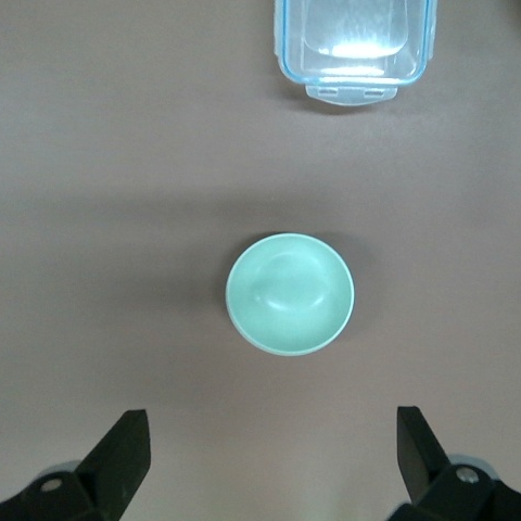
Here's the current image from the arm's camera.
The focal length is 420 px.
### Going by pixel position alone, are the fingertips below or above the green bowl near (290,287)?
below

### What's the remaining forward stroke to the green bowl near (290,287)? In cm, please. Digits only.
31.7

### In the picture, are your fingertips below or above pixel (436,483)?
above

